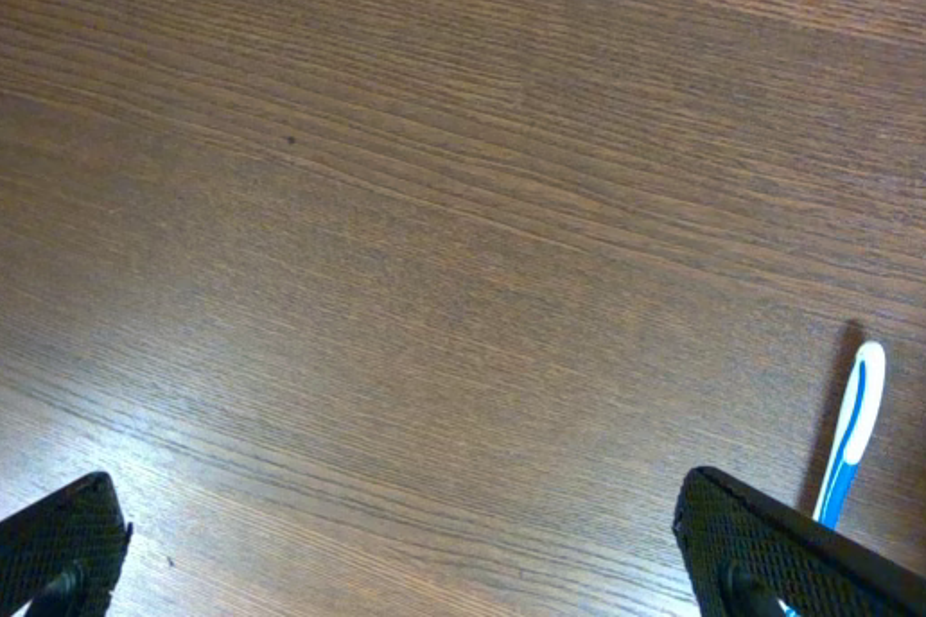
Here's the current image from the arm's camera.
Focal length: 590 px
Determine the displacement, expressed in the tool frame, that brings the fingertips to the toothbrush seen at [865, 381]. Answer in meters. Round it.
right: 0.18 meters / down: 0.06 meters / forward: 0.12 meters
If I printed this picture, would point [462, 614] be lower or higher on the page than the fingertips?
lower
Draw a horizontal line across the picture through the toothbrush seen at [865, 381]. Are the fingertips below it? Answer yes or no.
yes
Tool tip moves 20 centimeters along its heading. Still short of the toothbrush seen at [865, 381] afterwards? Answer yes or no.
no
